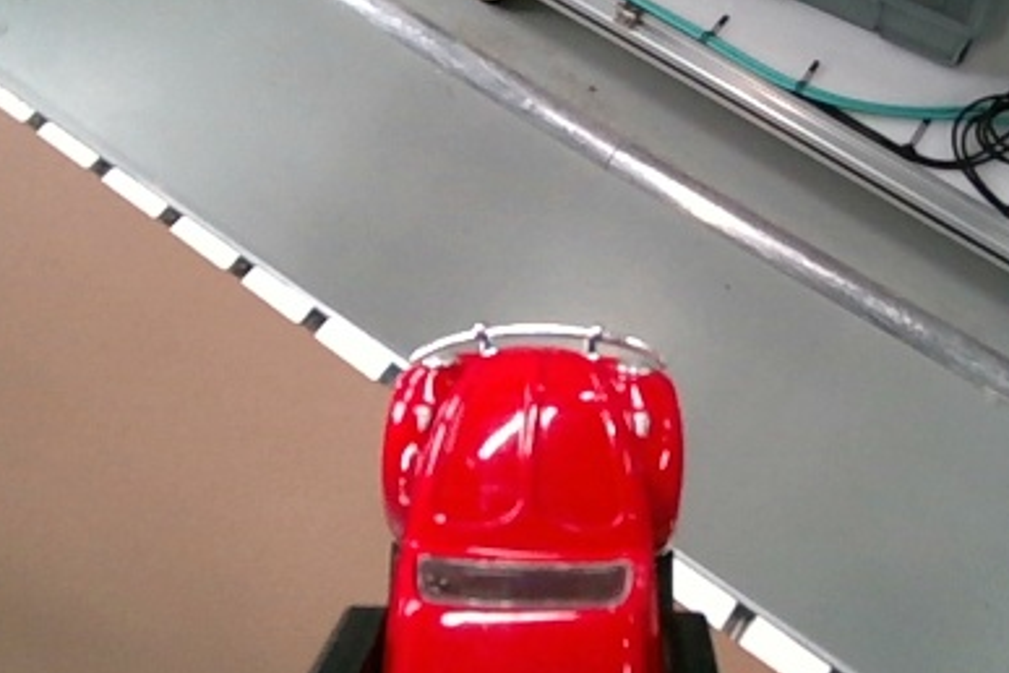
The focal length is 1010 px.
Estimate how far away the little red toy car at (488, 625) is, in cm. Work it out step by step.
True size ≈ 3.7 cm
Edge pixels: (387, 620), (660, 636)
Size in the image = √((660 - 387)² + (636 - 620)²) = 273 px
Distance from the camera = focal length × true size / size in the image = 1010 × 3.7 / 273 = 13.7 cm
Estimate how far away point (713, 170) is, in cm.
127.5
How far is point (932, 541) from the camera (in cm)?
110.9
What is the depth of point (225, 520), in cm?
37.0
